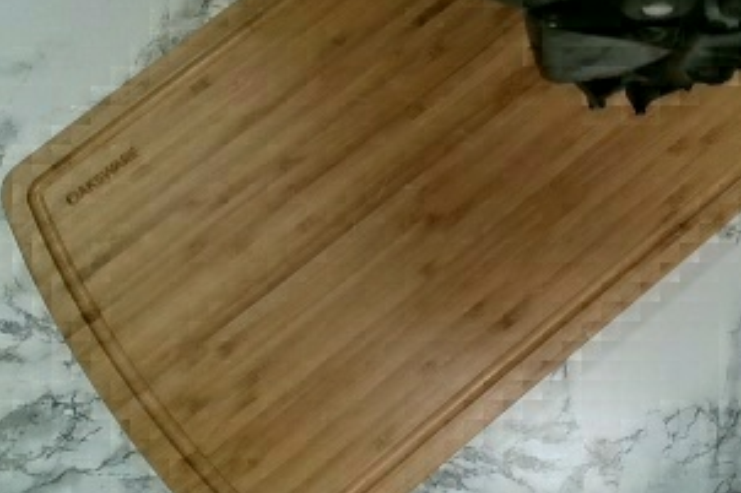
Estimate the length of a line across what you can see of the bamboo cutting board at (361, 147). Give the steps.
Physical size ≈ 29.6 cm
Edges: (239, 0), (549, 371)
Size in the image = √((549 − 239)² + (371 − 0)²) = 483 px
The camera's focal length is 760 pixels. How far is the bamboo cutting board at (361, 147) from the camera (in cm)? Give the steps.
Distance from the camera = focal length × physical size ÷ size in the image = 760 × 29.6 ÷ 483 = 46.6 cm
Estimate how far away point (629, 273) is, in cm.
42.8
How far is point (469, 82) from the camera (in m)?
0.454
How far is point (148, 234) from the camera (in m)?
0.447
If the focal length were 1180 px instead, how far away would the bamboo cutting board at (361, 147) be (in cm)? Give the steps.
Distance from the camera = focal length × physical size ÷ size in the image = 1180 × 29.6 ÷ 483 = 72.3 cm
